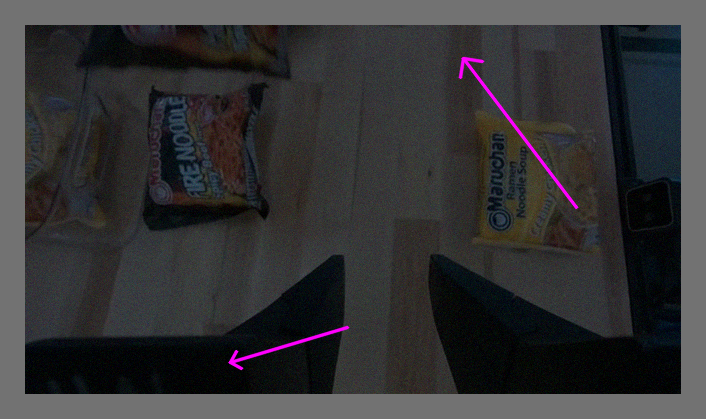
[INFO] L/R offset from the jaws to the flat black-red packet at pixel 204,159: left 14.9 cm
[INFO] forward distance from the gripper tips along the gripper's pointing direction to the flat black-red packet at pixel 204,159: 20.3 cm
